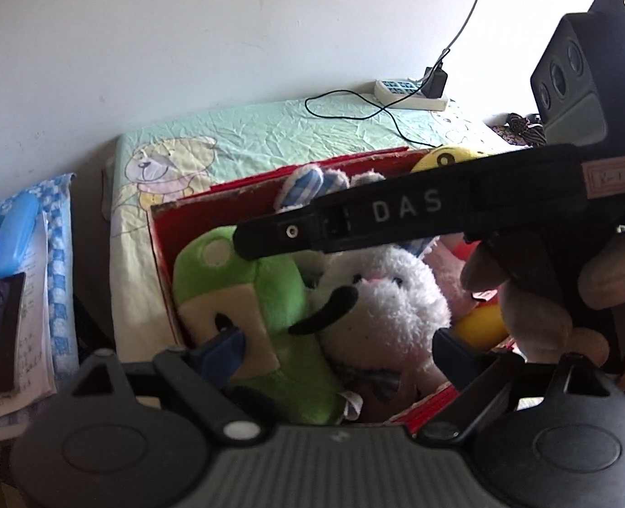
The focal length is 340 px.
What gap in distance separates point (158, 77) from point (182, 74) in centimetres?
4.4

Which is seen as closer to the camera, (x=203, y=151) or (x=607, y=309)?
(x=607, y=309)

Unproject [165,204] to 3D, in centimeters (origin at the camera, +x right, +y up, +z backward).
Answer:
(-10.4, 3.4, -22.2)

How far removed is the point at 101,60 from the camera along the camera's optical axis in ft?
1.390

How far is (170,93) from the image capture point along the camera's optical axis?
53.7cm

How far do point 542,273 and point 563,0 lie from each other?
1280 mm

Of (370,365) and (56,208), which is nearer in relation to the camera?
(370,365)

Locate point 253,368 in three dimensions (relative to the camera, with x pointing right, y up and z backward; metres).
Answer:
(-0.028, -0.052, -0.148)

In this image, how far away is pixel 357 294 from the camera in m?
0.170

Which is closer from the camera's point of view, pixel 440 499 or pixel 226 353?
pixel 440 499

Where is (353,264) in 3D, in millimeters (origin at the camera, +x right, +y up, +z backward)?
(24, -6, -195)

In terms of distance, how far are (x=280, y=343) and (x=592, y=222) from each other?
142 mm

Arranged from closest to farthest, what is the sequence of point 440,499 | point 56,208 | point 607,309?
1. point 440,499
2. point 607,309
3. point 56,208

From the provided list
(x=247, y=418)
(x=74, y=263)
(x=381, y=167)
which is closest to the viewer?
(x=247, y=418)

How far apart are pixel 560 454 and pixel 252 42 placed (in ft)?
2.199

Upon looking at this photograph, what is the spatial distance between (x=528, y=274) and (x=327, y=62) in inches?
25.69

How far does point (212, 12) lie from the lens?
18.02 inches

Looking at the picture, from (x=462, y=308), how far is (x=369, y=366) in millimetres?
80

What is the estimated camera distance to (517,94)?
0.939 meters

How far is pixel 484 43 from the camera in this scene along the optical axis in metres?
0.727

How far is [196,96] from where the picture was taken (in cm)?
56.6

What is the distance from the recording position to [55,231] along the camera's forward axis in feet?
1.240

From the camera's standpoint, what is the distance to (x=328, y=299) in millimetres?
182
